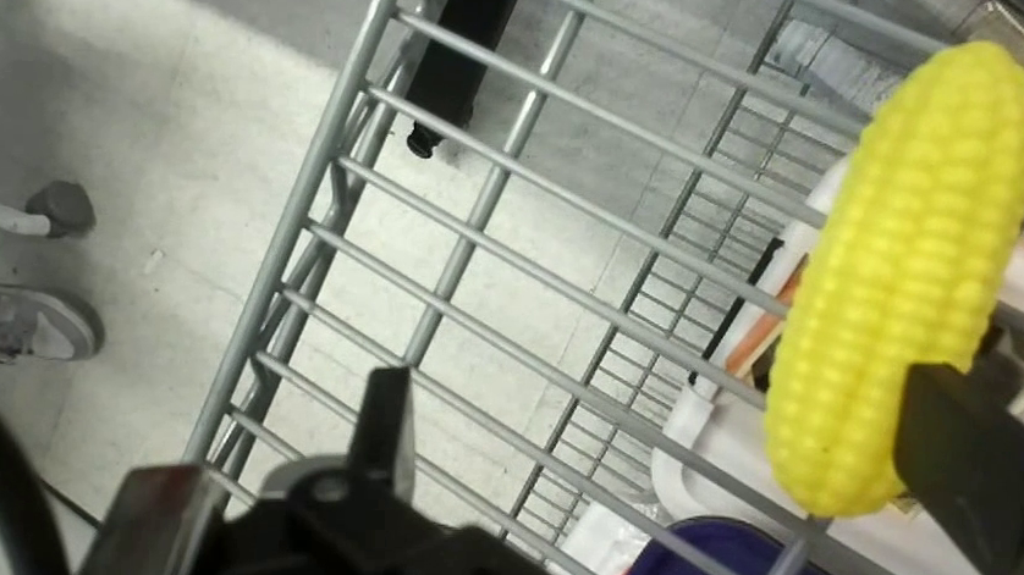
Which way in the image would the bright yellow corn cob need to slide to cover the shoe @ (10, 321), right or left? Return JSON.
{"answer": "left"}

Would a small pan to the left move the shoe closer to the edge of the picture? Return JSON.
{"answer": "no"}

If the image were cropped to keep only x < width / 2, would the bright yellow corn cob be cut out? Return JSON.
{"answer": "yes"}

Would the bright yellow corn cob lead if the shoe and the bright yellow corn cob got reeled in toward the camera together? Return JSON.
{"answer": "yes"}

